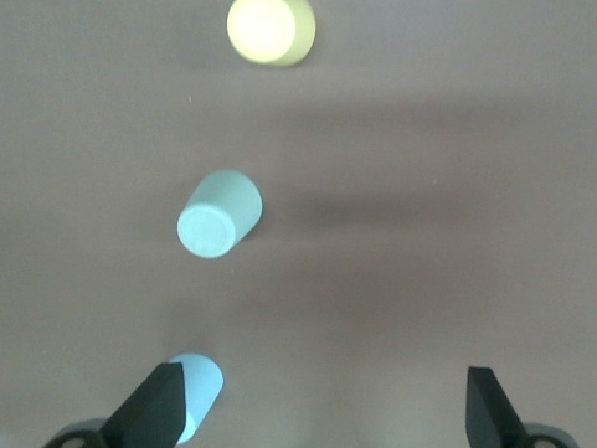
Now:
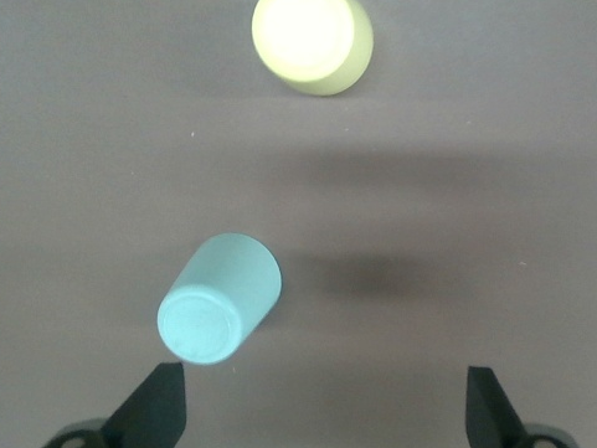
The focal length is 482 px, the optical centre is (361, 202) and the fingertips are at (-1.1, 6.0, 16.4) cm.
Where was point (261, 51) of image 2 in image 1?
[233, 40]
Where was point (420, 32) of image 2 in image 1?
[349, 18]
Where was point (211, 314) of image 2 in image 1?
[214, 223]
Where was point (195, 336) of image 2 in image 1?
[204, 238]
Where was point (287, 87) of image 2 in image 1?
[254, 63]
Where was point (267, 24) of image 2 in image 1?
[237, 22]
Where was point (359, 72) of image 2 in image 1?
[306, 50]
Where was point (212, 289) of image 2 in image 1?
[215, 206]
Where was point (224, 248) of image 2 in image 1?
[220, 180]
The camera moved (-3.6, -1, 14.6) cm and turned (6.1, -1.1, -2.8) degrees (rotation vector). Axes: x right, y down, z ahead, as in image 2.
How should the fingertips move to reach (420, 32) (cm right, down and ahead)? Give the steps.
Same point in image 1: (349, 18)
Lens distortion: small
Corrected for the turn = (349, 18) rotated by (-6.1, 1.1, 2.8) degrees = (366, 75)
Shift in x = 366 - 420 = -54 px
Pixels from centre = 366 - 361 = 5 px
Depth = (focal length * move right - pixels from centre * move ahead) / shift = (482 * (-3.6) - 5 * 14.6) / (-54) = (-1735.2 - 73) / (-54) = -1808.2 / (-54) = 33.5 cm
Right of the camera = (x - centre x) * depth / focal length = (420 - 361) * 33.5 / 482 = 4.1 cm
Down from the camera = (y - centre y) * depth / focal length = (32 - 202) * 33.5 / 482 = -11.8 cm
Offset = (right, down, depth) - fingertips = (4.1, -11.8, 33.5) - (-1.1, 6.0, 16.4) = (5.2, -17.8, 17.1) cm
Between the fingers? no
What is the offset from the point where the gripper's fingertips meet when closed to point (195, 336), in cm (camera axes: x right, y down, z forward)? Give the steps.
Same point in image 1: (204, 238)
Lens distortion: small
Corrected for the turn = (204, 238) rotated by (-6.1, 1.1, 2.8) degrees = (209, 282)
Shift in y = 282 - 336 = -54 px
Pixels from centre = 282 - 202 = 80 px
Depth = (focal length * move down - pixels from centre * move ahead) / shift = (482 * (-1) - 80 * 14.6) / (-54) = (-482 - 1168) / (-54) = -1650 / (-54) = 30.6 cm
Right of the camera = (x - centre x) * depth / focal length = (195 - 361) * 30.6 / 482 = -10.5 cm
Down from the camera = (y - centre y) * depth / focal length = (336 - 202) * 30.6 / 482 = 8.5 cm
Offset = (right, down, depth) - fingertips = (-10.5, 8.5, 30.6) - (-1.1, 6.0, 16.4) = (-9.4, 2.5, 14.2) cm
Between the fingers? no
